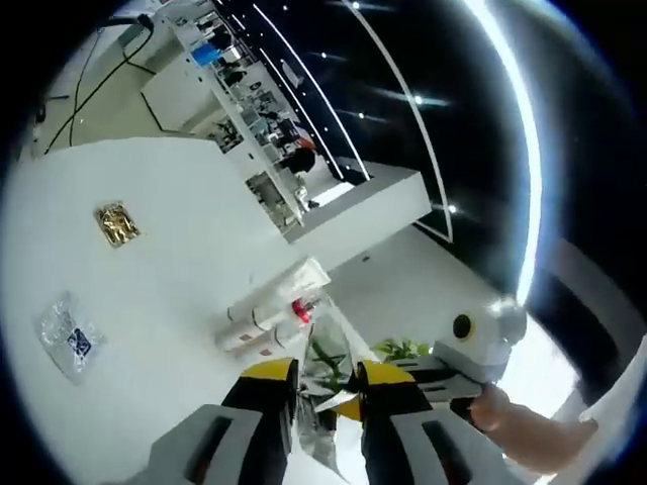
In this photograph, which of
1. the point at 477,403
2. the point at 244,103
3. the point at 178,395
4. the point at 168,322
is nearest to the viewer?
the point at 477,403

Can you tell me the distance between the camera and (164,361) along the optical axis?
0.534ft

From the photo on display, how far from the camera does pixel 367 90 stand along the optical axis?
2610 mm

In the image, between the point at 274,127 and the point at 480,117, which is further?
the point at 274,127

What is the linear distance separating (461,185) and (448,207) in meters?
0.52

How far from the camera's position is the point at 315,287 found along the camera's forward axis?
0.987ft

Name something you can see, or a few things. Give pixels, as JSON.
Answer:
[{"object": "white worktop", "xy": [152, 334]}]

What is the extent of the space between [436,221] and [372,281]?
4.998 feet

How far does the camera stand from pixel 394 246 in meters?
3.80

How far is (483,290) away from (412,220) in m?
1.50

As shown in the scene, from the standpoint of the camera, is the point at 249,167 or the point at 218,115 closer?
the point at 249,167

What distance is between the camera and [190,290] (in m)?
0.27

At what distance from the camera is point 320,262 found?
10.090 feet

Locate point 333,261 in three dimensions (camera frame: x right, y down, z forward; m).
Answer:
(0.041, -0.032, 3.115)

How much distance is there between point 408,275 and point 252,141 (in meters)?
2.94

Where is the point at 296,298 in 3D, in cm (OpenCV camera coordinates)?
(-4.8, 5.0, 29.8)

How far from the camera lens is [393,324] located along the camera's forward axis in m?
2.75

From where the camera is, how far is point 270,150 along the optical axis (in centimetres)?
326.8
